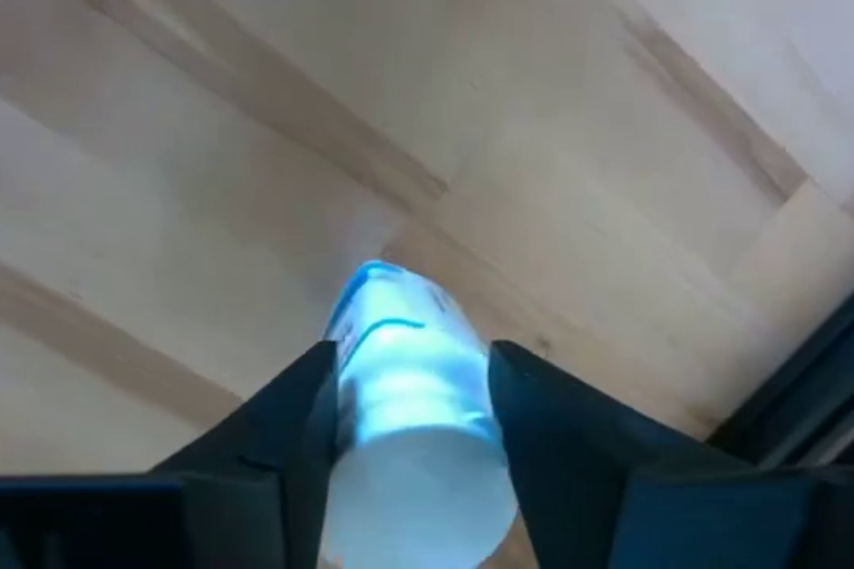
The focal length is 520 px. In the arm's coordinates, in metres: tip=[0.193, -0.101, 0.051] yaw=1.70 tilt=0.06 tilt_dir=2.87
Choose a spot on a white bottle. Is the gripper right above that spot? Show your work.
White bottle: pixel (421, 495)
Where the gripper would land: (431, 373)
Gap right in the picture ≈ -0.004 m
Gap up in the picture ≈ -0.015 m
Picture right, in the arm's axes = (cos(yaw), sin(yaw)) = (cos(1.70), sin(1.70)) = (-0.129, 0.992)
Picture up, in the arm's axes = (-sin(yaw), cos(yaw)) = (-0.992, -0.129)
Move = gap right * picture right + gap up * picture up = -0.004 * (-0.129, 0.992) + (-0.015) * (-0.992, -0.129) = (0.015, -0.002) m
Goal = tip + move = (0.193, -0.101) + (0.015, -0.002) = (0.208, -0.103) m
Distance to move = sqrt(0.015^2 + (-0.002)^2) = 0.015 m
Lined up (within 0.02 m)? 0.015 < 0.02, so yes
